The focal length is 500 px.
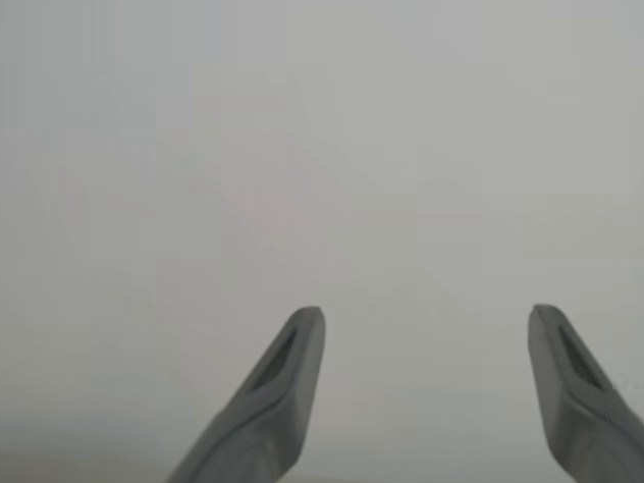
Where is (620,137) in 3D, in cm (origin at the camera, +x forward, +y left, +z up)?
(46.6, -29.7, 10.5)

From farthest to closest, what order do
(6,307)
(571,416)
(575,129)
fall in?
(6,307)
(575,129)
(571,416)

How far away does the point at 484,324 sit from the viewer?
53.5 centimetres

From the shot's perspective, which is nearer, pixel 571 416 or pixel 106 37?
pixel 571 416

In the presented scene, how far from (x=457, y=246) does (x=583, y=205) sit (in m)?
0.138

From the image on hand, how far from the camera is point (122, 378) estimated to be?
65.0cm

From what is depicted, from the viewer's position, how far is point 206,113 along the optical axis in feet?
1.859

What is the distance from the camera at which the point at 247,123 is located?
55.8cm

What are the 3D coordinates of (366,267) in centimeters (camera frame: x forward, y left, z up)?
(55.6, -4.9, -2.9)

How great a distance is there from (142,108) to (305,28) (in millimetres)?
196

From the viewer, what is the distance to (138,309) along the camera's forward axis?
62.9 centimetres

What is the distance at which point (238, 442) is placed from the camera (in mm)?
86

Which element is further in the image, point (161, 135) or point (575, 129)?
point (161, 135)

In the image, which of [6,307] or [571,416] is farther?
[6,307]

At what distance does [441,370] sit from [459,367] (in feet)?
0.064

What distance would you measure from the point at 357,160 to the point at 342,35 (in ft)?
0.417

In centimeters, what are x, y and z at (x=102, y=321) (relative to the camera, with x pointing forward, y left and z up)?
(64.3, 24.9, -9.3)

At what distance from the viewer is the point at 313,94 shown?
535mm

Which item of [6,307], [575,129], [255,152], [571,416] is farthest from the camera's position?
[6,307]

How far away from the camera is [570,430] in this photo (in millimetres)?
76

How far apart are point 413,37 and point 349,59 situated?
2.72 inches

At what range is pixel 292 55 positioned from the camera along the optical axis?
534mm

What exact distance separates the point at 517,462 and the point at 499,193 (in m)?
0.308
